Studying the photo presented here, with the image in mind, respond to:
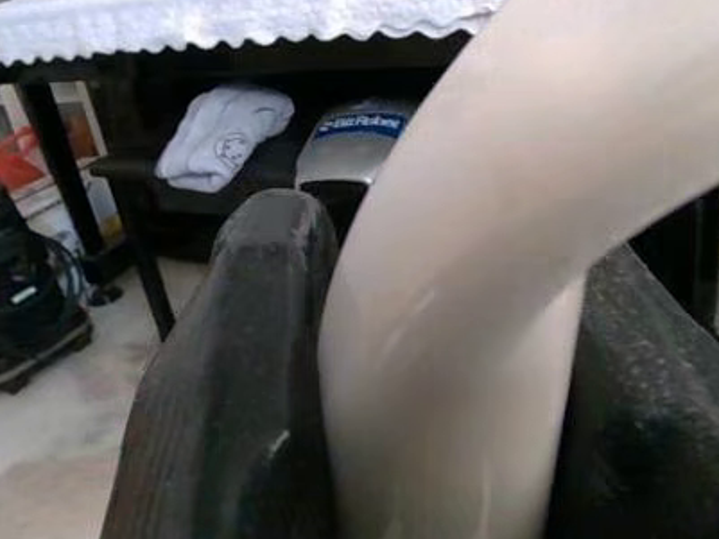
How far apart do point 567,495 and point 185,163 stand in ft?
3.68

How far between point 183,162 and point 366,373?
112.2cm

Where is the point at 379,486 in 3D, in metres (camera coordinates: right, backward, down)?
(0.002, -0.064, 0.019)

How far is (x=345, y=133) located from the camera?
108.4 cm

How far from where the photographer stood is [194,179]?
44.40 inches

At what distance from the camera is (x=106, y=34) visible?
121.8cm

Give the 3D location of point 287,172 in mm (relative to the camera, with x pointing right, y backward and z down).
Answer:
(-110, -1085, -150)

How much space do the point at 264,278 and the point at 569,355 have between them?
2.8cm

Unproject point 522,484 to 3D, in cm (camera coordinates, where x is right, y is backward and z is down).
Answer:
(1.4, -6.5, 1.9)

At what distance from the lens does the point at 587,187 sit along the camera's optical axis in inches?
2.42

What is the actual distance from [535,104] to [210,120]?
117.3 cm

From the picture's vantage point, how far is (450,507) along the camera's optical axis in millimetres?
65

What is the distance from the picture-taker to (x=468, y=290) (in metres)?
0.06

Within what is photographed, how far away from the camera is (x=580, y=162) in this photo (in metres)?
0.06

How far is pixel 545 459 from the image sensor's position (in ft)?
0.22

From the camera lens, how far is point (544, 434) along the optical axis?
6.5cm

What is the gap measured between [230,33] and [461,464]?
44.36 inches
